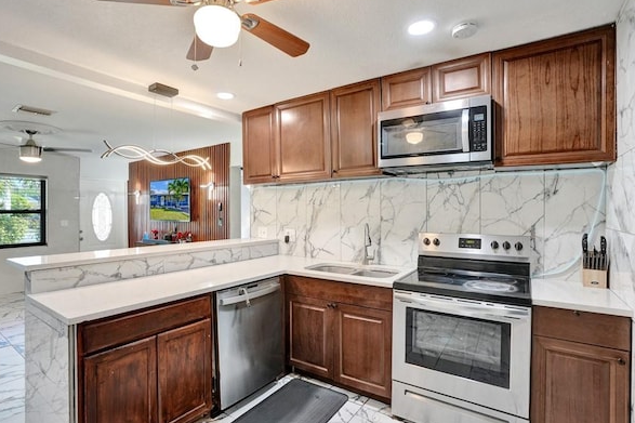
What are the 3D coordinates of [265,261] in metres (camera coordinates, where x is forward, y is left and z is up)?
(3.15, 0.49, -0.46)

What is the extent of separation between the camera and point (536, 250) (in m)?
2.36

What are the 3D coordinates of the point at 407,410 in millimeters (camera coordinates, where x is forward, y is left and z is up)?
(2188, -568, -1266)

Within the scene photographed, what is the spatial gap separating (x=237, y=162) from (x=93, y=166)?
3.87 metres

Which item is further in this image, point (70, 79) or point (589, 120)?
point (70, 79)

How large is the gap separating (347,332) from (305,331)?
371 millimetres

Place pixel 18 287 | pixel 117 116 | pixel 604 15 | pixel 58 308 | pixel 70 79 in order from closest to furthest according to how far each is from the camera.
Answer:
pixel 58 308 < pixel 604 15 < pixel 70 79 < pixel 117 116 < pixel 18 287

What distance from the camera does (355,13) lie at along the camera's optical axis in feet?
5.97

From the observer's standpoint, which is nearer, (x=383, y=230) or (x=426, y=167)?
(x=426, y=167)

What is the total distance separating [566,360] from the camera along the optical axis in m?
1.80

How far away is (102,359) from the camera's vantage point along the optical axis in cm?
161

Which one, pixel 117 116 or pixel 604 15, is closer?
pixel 604 15

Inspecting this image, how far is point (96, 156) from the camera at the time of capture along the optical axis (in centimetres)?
637

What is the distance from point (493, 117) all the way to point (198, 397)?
8.39 ft

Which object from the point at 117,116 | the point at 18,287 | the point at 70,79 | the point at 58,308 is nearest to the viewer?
the point at 58,308

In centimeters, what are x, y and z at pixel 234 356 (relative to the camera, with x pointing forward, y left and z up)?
(225, 56, -97)

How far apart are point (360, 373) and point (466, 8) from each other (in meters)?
2.33

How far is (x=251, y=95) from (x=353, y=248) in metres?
1.67

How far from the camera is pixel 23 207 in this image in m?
5.71

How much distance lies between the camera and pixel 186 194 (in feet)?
20.0

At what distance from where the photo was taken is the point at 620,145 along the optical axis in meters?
1.89

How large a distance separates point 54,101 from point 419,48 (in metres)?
3.31

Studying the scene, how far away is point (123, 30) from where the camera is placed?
6.36ft
